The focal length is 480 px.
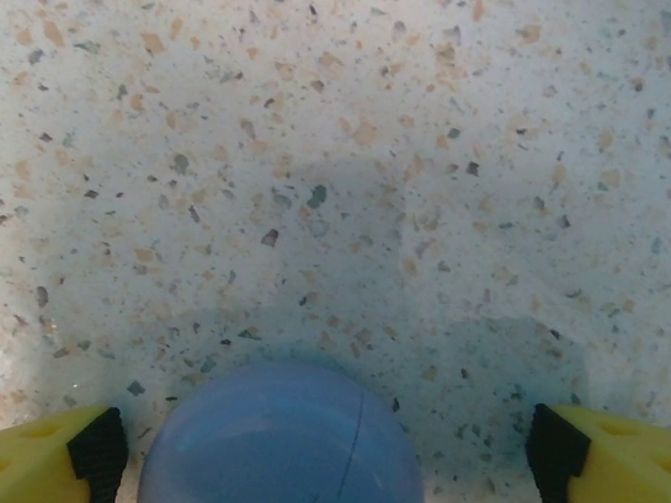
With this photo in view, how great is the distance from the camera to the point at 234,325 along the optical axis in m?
0.09

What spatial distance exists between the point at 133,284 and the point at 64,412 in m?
0.03

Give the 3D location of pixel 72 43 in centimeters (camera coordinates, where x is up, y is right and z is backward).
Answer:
(3.9, -5.0, -8.9)

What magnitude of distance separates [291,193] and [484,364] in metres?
0.05

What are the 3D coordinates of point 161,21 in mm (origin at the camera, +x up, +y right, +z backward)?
(43, -33, -89)

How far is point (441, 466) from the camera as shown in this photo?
9.6cm

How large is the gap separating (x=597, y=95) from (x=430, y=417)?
0.07 meters

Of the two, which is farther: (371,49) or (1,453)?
(371,49)

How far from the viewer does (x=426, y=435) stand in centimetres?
9.6

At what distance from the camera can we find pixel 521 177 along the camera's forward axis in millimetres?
93

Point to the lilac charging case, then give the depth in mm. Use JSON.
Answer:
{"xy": [281, 467], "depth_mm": 76}

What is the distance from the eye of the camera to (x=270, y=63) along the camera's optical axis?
0.09m

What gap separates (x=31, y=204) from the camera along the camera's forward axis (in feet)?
0.30

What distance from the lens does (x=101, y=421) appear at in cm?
8.4

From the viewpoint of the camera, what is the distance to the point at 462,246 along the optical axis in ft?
0.31

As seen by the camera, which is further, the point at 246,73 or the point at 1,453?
the point at 246,73
